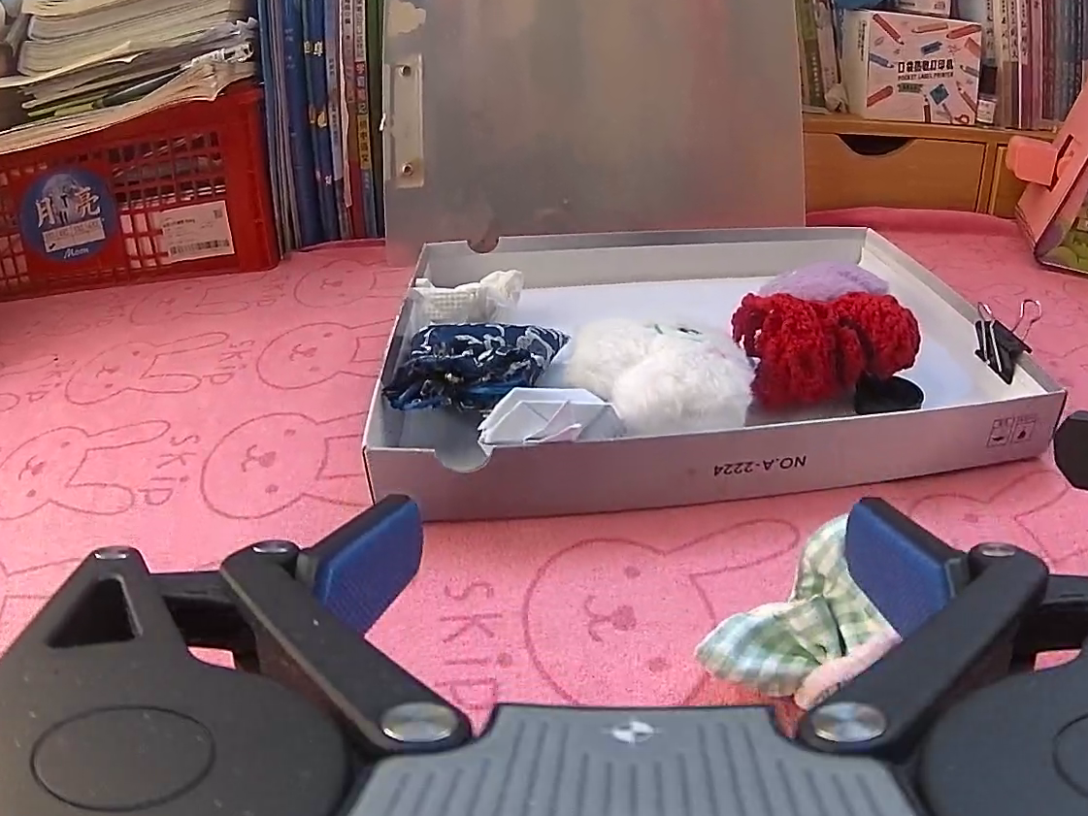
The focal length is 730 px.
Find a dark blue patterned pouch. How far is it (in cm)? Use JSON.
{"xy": [468, 359], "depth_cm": 28.4}
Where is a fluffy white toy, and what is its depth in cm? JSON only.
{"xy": [660, 372], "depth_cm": 28.5}
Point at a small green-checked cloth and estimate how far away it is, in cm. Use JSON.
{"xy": [778, 630], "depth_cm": 17.9}
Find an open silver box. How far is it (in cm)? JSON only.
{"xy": [715, 470], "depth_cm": 26.6}
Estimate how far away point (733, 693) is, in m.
0.20
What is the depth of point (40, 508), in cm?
24.0
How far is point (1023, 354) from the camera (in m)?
0.32
